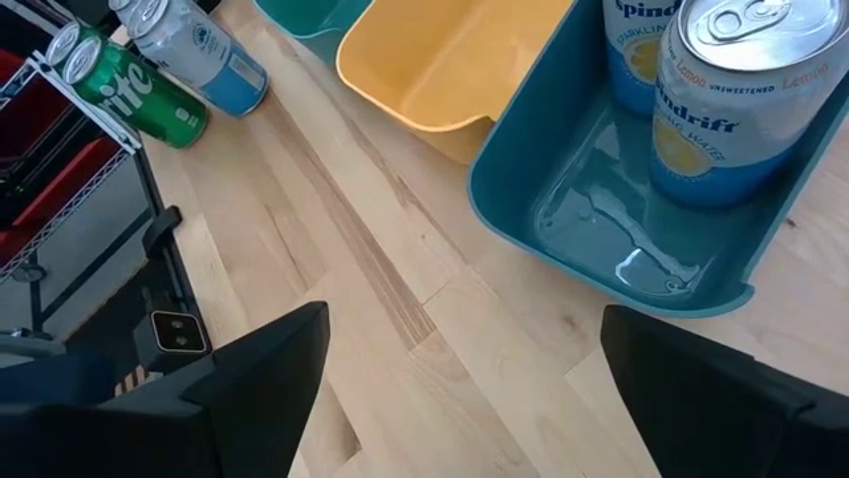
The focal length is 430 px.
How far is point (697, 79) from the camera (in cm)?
16.8
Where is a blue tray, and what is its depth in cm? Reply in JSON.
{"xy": [564, 197], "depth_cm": 29.1}
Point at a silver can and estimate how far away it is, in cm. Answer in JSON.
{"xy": [752, 64], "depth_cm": 15.5}
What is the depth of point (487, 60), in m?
0.357
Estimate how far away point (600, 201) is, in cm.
28.1
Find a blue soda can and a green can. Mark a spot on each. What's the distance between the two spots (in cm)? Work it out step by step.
Blue soda can: pixel (178, 37), depth ≈ 38.1 cm
Green can: pixel (113, 80), depth ≈ 40.8 cm
Gap in the image plane ≈ 8.3 cm
Depth gap = 40.8 - 38.1 = 2.7 cm
Straight-line distance = sqrt(gap in the image plane^2 + depth gap^2) = sqrt(8.3^2 + 2.7^2) = 8.7 cm
